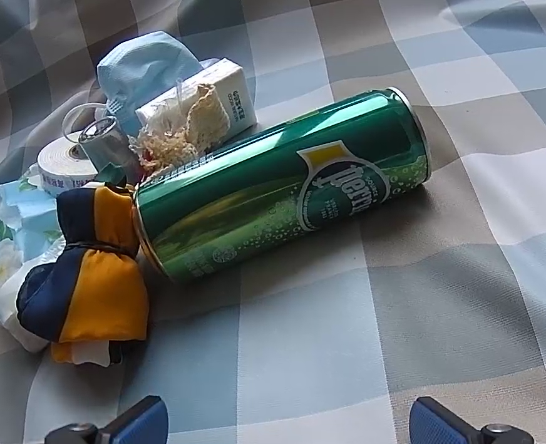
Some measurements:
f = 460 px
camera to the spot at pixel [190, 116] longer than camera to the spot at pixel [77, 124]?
Nope
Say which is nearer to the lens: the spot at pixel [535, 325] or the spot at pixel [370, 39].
The spot at pixel [535, 325]
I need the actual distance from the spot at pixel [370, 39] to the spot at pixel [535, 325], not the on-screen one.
30.7 cm
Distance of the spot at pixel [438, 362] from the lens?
16.4 cm
